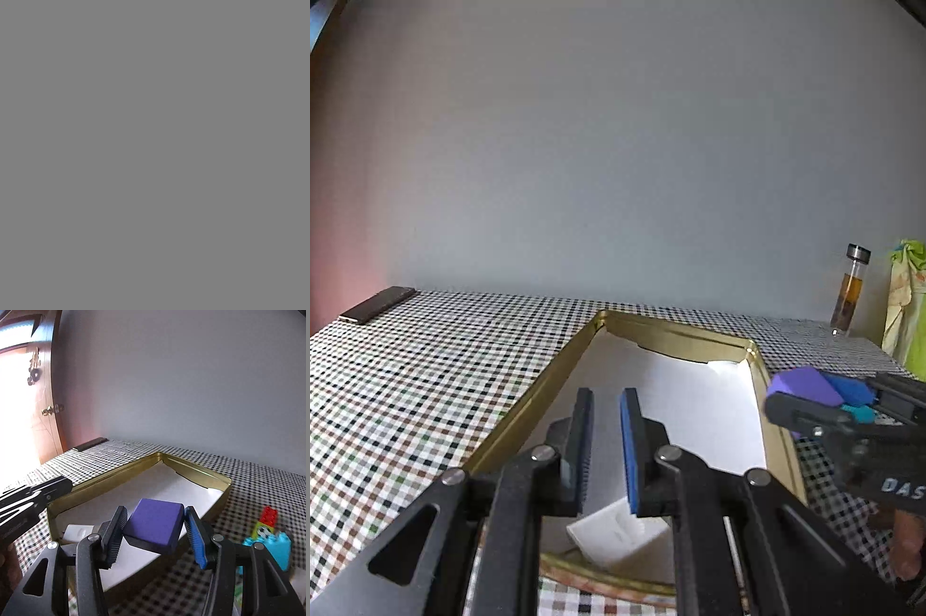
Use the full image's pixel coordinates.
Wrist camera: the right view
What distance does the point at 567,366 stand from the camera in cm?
27.0

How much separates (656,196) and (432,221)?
1.417 ft

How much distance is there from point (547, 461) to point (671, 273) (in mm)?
495

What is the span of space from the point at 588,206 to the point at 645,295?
19.4 cm

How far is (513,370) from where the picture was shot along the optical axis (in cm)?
29.5

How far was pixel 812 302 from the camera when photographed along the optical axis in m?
0.582

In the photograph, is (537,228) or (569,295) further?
(569,295)

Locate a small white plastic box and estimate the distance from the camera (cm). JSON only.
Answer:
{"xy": [622, 533], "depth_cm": 11.9}

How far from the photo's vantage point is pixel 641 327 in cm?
35.0

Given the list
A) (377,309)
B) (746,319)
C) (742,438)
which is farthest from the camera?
(746,319)

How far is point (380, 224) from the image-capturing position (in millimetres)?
447

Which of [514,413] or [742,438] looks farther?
[742,438]

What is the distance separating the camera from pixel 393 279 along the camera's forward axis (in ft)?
1.607

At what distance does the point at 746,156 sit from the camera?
465mm

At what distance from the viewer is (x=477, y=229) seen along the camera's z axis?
1.577 ft

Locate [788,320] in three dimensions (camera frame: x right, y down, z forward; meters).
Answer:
(0.387, 0.025, 0.575)

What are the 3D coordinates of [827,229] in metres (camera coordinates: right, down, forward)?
(0.482, -0.187, 0.522)

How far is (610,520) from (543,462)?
93 millimetres
